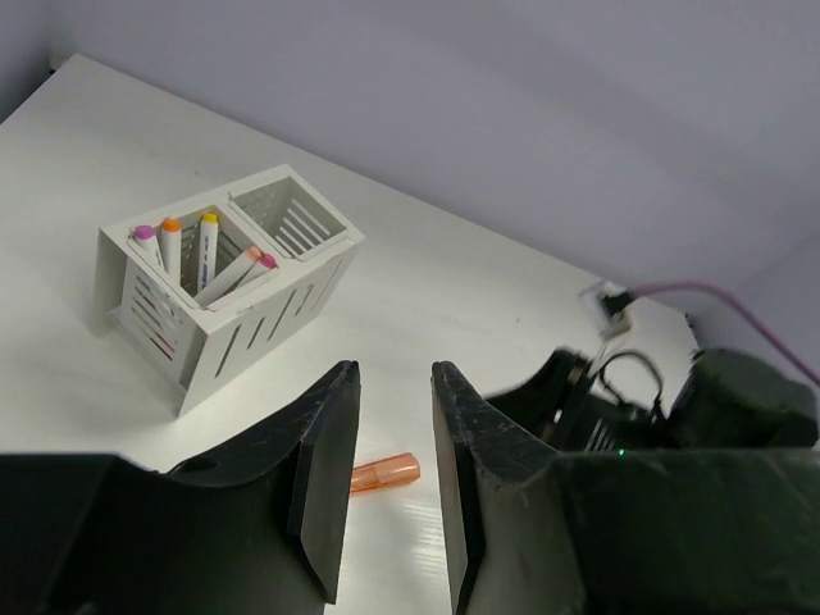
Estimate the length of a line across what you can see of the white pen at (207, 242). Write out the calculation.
Actual span ≈ 6.1 cm
Edge pixels: (205, 286), (210, 212)
Apparent span = √((210 − 205)² + (286 − 212)²) = 74 px
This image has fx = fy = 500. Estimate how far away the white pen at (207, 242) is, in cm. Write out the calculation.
Distance = focal length × actual span / apparent span = 500 × 6.1 / 74 = 41.2 cm
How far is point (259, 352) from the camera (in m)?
0.463
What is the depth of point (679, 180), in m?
0.807
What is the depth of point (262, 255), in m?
0.396
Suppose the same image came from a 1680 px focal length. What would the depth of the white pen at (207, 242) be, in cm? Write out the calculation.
Distance = focal length × actual span / apparent span = 1680 × 6.1 / 74 = 138.5 cm
